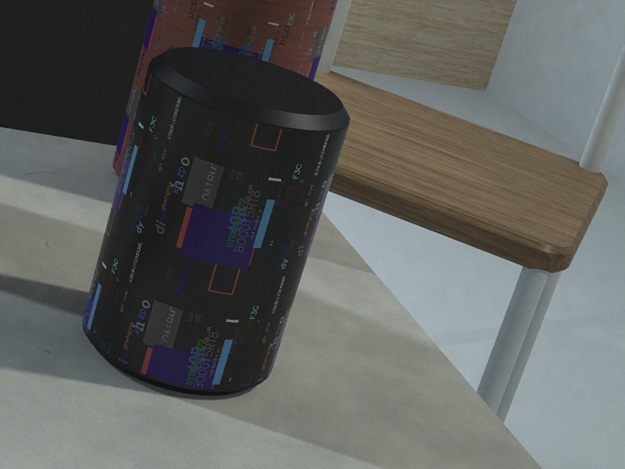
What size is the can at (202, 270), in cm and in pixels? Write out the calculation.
True size ≈ 12.6 cm
Edges: (171, 389), (257, 60)
Apparent size = √((257 - 171)² + (389 - 60)²) = 340 px
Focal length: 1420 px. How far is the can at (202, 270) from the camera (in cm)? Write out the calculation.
Depth = focal length × true size / apparent size = 1420 × 12.6 / 340 = 52.6 cm
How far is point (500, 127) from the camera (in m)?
3.959
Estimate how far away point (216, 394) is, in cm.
51.5
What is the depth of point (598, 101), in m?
3.913
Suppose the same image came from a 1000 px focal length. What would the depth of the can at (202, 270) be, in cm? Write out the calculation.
Depth = focal length × true size / apparent size = 1000 × 12.6 / 340 = 37.1 cm
